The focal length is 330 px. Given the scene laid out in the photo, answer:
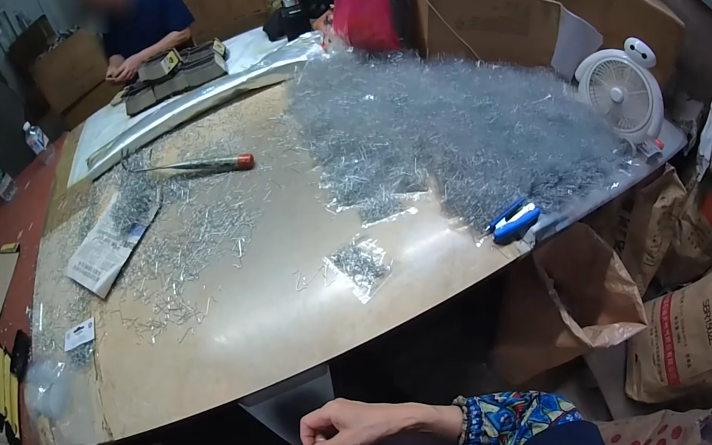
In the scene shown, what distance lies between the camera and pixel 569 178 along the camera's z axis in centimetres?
52.2

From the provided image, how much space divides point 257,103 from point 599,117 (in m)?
0.87

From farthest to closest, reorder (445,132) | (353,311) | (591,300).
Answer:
(591,300), (445,132), (353,311)

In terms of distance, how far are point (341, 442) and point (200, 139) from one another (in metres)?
0.71

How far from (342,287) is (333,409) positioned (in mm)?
191

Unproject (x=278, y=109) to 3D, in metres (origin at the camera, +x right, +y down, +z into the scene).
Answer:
(-0.184, -0.275, 0.739)

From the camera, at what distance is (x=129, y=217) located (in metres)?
0.56

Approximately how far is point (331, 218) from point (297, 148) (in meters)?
0.19

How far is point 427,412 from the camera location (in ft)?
1.04

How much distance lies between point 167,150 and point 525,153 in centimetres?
80.3

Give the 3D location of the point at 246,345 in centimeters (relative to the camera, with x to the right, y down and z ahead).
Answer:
(-16.2, 17.9, 43.5)

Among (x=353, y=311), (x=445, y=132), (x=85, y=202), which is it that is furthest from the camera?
(x=85, y=202)

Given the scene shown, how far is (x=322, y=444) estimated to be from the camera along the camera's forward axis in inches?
12.03

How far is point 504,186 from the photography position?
0.52 m

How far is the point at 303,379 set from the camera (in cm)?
41.6

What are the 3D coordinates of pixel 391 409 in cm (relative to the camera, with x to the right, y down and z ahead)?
(4.1, 20.7, 31.8)

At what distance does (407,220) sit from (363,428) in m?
0.33

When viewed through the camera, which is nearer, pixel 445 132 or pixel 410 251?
pixel 410 251

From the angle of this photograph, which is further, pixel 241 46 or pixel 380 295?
pixel 241 46

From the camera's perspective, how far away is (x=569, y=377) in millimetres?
884

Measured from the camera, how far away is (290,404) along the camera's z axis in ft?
1.34

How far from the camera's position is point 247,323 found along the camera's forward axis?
455mm

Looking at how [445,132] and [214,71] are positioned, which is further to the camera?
[214,71]
